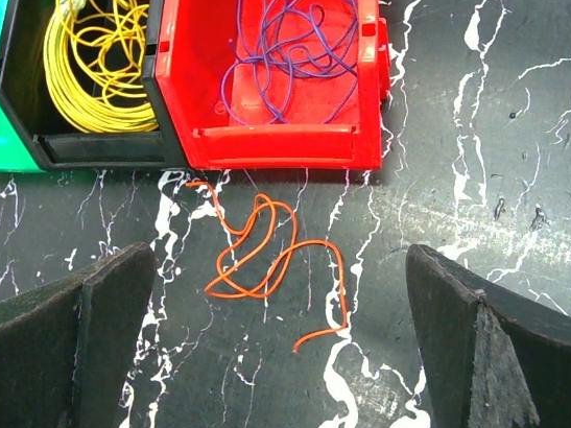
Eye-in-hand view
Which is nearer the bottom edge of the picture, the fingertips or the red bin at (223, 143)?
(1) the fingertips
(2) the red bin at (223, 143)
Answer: 1
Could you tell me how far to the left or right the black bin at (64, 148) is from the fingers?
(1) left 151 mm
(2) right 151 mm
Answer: 1
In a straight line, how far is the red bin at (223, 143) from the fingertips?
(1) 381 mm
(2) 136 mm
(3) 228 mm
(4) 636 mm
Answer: 2
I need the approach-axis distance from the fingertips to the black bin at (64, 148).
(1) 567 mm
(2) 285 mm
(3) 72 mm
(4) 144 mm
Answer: 4
